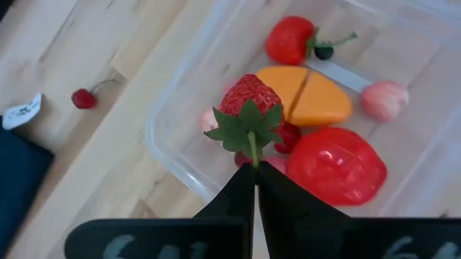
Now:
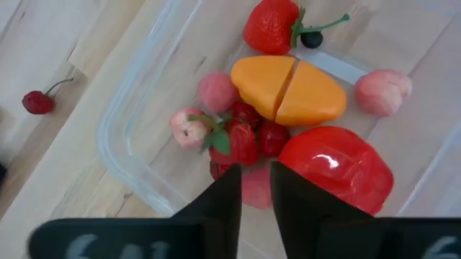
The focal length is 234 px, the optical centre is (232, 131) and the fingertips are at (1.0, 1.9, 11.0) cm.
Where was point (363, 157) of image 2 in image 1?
[362, 154]
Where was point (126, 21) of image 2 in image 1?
[162, 31]
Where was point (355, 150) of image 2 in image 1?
[356, 147]
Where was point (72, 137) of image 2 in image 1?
[111, 130]
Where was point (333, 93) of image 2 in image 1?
[340, 100]
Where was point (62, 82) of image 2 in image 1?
[105, 82]
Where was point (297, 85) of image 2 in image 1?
[309, 92]
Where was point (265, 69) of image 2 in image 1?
[282, 78]
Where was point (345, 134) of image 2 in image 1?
[348, 135]
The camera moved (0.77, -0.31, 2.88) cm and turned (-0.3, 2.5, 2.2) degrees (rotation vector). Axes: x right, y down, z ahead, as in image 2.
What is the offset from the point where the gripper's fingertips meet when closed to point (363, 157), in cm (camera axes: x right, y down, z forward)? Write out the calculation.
In image 1: (362, 154)
Lens distortion: small
With the camera's turn undone = (362, 154) rotated by (0.3, -2.5, -2.2) degrees = (350, 148)
Shift in x = 350 - 363 = -13 px
Pixels from centre = 350 - 232 = 118 px
Depth = (focal length * move right - pixels from centre * move ahead) / shift = (234 * 0.77 - 118 * 2.88) / (-13) = (180.18 - 339.84) / (-13) = -159.66 / (-13) = 12.3 cm
Right of the camera = (x - centre x) * depth / focal length = (363 - 232) * 12.3 / 234 = 6.9 cm
Down from the camera = (y - centre y) * depth / focal length = (157 - 131) * 12.3 / 234 = 1.4 cm
Offset = (right, down, depth) - fingertips = (6.9, 1.4, 12.3) - (1.0, 1.9, 11.0) = (5.9, -0.5, 1.3) cm
Between the fingers? no
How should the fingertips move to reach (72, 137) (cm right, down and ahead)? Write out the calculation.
In image 1: (111, 130)
Lens distortion: small
With the camera's turn undone = (111, 130) rotated by (0.3, -2.5, -2.2) degrees = (98, 134)
Shift in x = 98 - 72 = 26 px
Pixels from centre = 98 - 232 = -134 px
Depth = (focal length * move right - pixels from centre * move ahead) / shift = (234 * 0.77 - (-134) * 2.88) / 26 = (180.18 - (-385.92)) / 26 = 566.1 / 26 = 21.8 cm
Right of the camera ~ -15.1 cm
Down from the camera ~ 0.5 cm
Offset = (right, down, depth) - fingertips = (-15.1, 0.5, 21.8) - (1.0, 1.9, 11.0) = (-16.1, -1.4, 10.8) cm
Between the fingers? no
